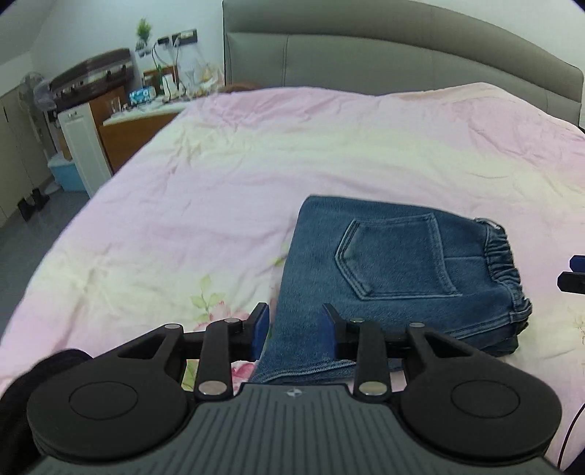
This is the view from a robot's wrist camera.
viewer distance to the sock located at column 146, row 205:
not in the image
point column 499, row 183 camera range:
49.7 cm
pixel of the folded pants:
column 395, row 277
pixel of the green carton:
green carton not found
